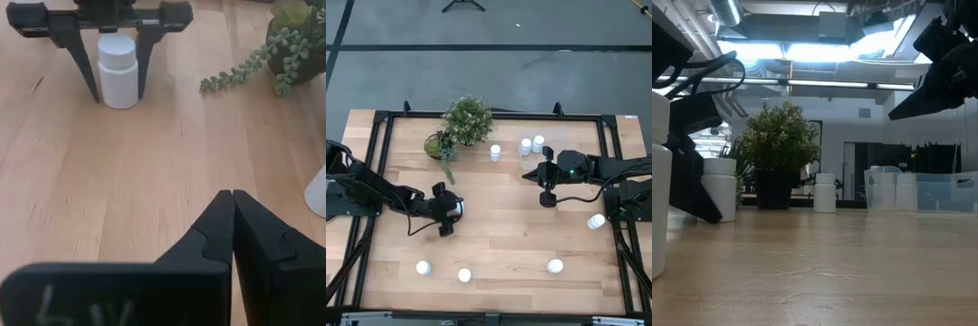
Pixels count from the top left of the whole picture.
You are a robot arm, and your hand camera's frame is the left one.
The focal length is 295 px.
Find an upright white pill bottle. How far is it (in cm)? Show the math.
Pixel: (119, 70)
Edges: (118, 33), (118, 108)
Span in the image = 108 - 33 = 75 px
True span ≈ 7.8 cm
Distance = focal length · true span / span in the image = 295 · 7.8 / 75 = 30.7 cm
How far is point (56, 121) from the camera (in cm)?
30.4
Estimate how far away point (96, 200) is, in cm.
25.9
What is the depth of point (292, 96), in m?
0.390
